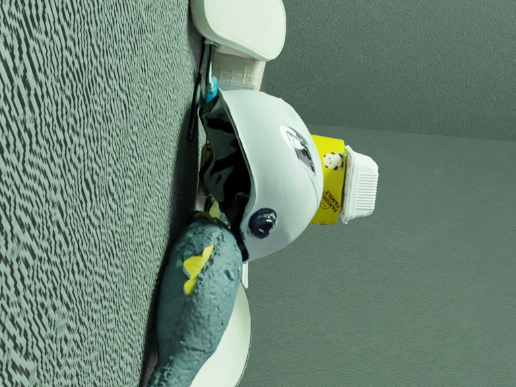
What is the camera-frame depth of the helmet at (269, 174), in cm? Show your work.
Edge pixels: (251, 89), (251, 260)
Actual size across the view ≈ 23.8 cm
Apparent size = 260 - 89 = 171 px
Focal length ≈ 620 px
Distance = focal length · actual size / apparent size = 620 · 23.8 / 171 = 86.3 cm
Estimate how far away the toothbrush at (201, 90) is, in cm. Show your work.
Edge pixels: (209, 41), (191, 143)
Actual size across the view ≈ 14.2 cm
Apparent size = √((209 - 191)² + (143 - 41)²) = 104 px
Distance = focal length · actual size / apparent size = 620 · 14.2 / 104 = 84.7 cm
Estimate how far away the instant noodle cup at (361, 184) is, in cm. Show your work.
Edge pixels: (349, 145), (343, 222)
Actual size across the view ≈ 15.6 cm
Apparent size = √((349 - 343)² + (222 - 145)²) = 77 px
Distance = focal length · actual size / apparent size = 620 · 15.6 / 77 = 125.6 cm
